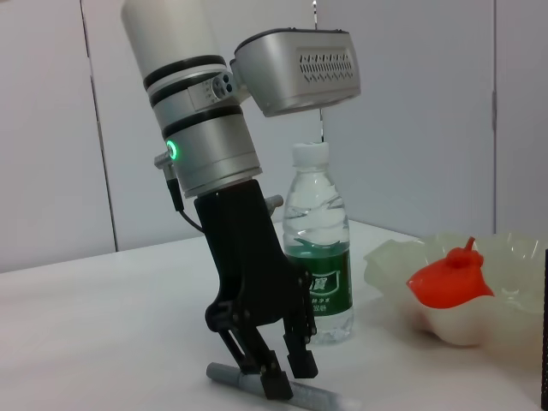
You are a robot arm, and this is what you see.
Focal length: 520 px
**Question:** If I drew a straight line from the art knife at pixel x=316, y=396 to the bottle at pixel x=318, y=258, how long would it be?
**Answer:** It's about 12.1 centimeters.

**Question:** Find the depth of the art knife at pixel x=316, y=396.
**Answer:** Maybe 37.0 centimeters.

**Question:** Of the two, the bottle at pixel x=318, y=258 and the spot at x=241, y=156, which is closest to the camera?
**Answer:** The spot at x=241, y=156 is closest.

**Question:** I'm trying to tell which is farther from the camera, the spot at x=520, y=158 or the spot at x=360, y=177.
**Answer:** The spot at x=360, y=177 is further.

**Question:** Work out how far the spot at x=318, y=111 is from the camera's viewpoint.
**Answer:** The depth is 100.5 centimeters.

